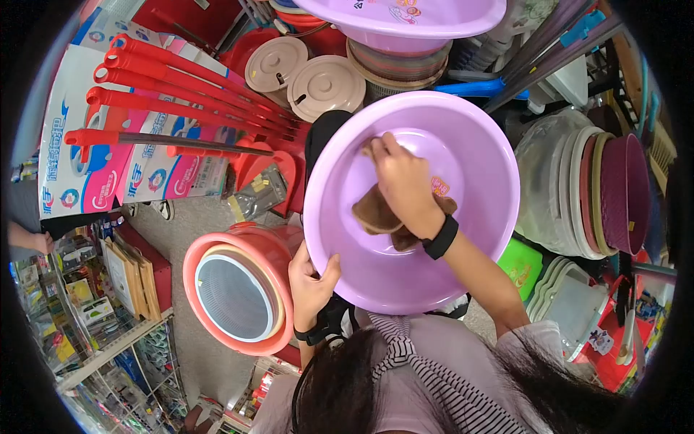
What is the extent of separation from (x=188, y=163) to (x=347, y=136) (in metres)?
0.604

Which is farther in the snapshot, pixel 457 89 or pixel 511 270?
pixel 511 270

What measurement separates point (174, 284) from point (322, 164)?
1.291 meters

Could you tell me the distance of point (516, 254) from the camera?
20.74 inches

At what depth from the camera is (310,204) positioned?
25.4cm

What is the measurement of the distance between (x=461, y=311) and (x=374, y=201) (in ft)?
0.987

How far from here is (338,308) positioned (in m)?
0.331

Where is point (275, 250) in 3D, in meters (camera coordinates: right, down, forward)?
(-0.178, 0.093, 0.548)

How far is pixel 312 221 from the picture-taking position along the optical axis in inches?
10.36

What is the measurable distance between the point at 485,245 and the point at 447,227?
129 mm

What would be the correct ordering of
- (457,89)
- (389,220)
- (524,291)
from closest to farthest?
(389,220), (457,89), (524,291)

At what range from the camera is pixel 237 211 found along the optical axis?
0.833m

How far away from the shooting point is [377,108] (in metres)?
0.222

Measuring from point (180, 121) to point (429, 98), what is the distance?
1.936ft

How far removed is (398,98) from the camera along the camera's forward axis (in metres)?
0.219

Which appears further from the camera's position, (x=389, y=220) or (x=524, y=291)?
(x=524, y=291)

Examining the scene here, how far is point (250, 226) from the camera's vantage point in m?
0.557

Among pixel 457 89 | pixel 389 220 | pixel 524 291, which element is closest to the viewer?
pixel 389 220

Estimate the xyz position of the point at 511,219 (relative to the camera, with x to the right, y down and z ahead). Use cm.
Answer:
(26.5, 0.9, 27.9)

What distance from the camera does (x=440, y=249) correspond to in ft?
0.874

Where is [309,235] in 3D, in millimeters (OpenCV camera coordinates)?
(-43, 25, 268)

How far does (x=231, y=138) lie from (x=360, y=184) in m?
0.703
